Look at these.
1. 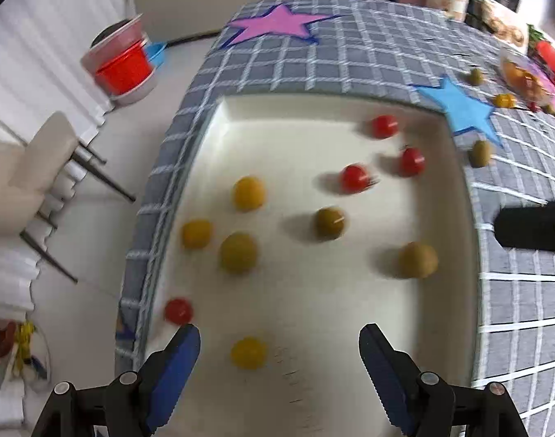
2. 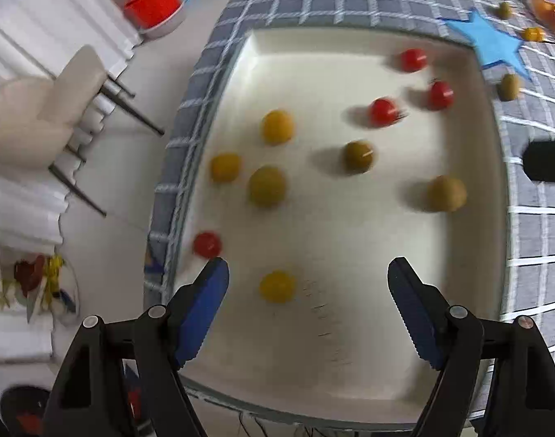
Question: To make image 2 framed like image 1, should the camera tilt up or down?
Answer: up

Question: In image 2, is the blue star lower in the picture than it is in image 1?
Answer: no

